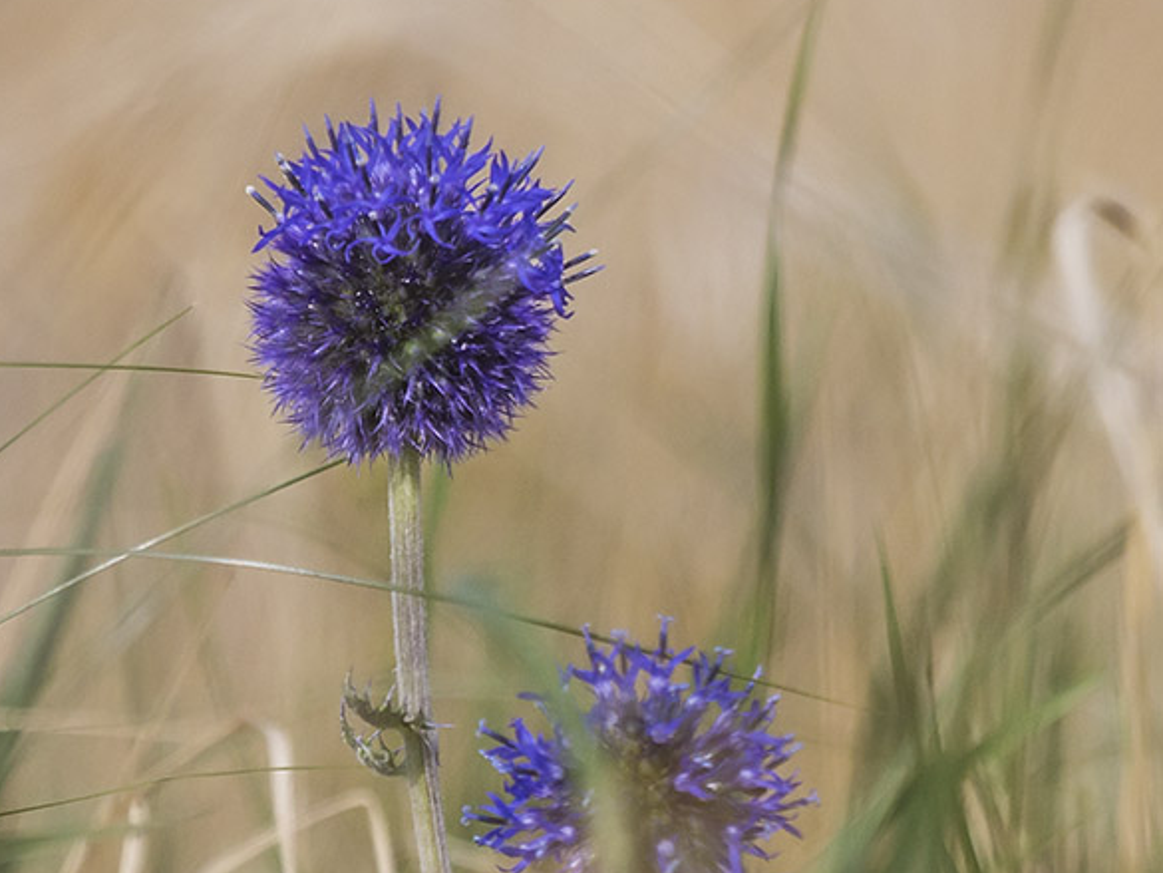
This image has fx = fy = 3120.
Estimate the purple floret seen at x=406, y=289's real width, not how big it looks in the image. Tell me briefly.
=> 34 mm wide.
